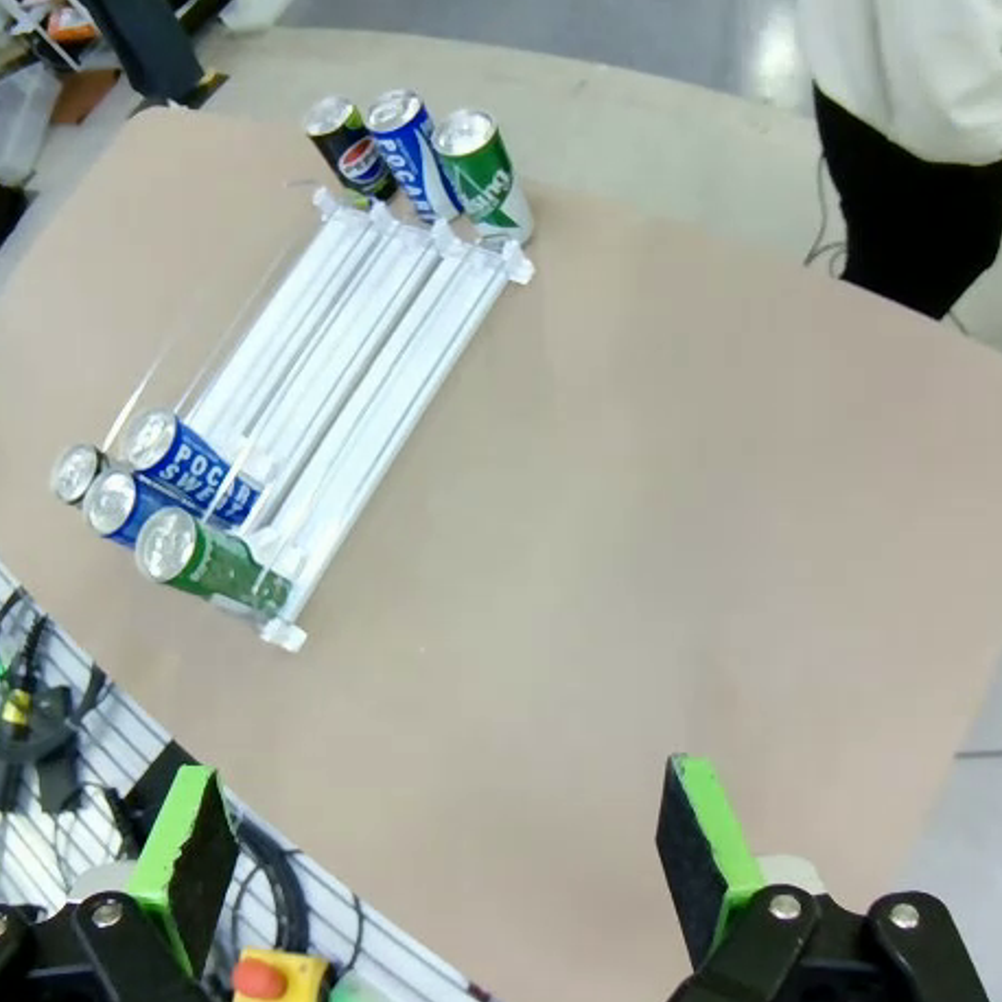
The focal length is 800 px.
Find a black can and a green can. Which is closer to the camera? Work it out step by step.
Black can: pixel (333, 123), depth ~ 64.2 cm
Green can: pixel (187, 556), depth ~ 50.8 cm
Comparison: 50.8 < 64.2
Closer: green can
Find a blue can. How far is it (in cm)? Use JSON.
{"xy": [119, 502], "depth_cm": 54.0}
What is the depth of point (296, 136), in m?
0.824
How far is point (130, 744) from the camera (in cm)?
82.2
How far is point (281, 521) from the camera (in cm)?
65.2
